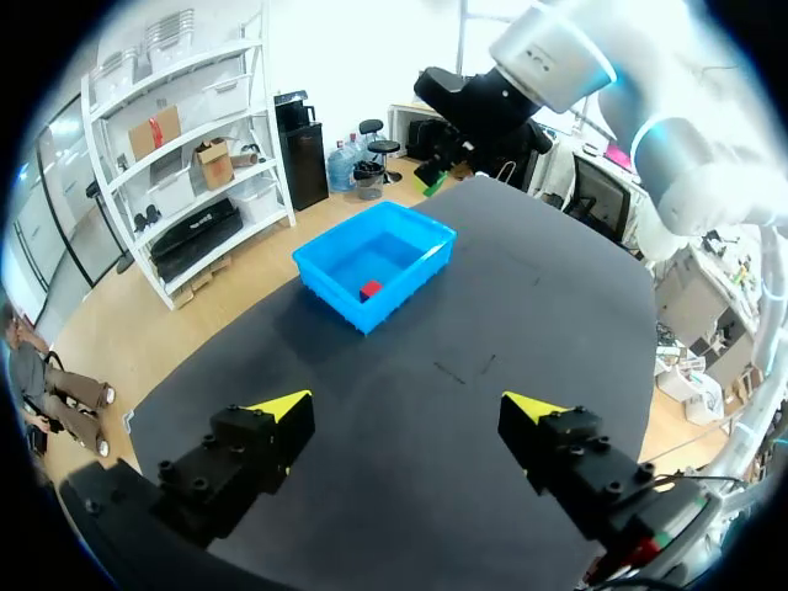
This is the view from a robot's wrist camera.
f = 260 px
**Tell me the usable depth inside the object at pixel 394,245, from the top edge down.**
~69 mm

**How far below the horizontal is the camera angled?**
~48 degrees

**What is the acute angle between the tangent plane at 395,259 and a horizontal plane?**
~0 degrees

